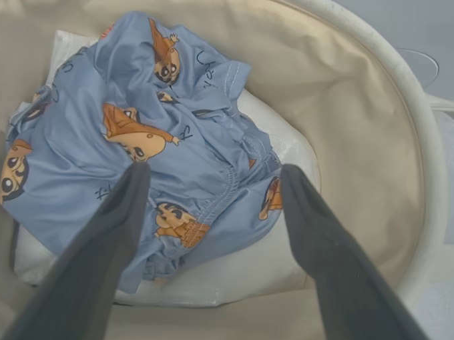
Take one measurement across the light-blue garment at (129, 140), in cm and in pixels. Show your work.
Real size ≈ 17.8 cm
Endpoints: (57, 71), (242, 248)
Size in pixels = √((242 - 57)² + (248 - 71)²) = 256 px
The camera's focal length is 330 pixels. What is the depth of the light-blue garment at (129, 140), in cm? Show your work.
Distance from the camera = focal length · real size / size in pixels = 330 · 17.8 / 256 = 22.9 cm
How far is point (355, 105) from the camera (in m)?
0.251
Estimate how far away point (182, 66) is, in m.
0.255
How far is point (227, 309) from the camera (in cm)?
23.6
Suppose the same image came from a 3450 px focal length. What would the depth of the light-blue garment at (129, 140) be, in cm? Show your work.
Distance from the camera = focal length · real size / size in pixels = 3450 · 17.8 / 256 = 239.9 cm
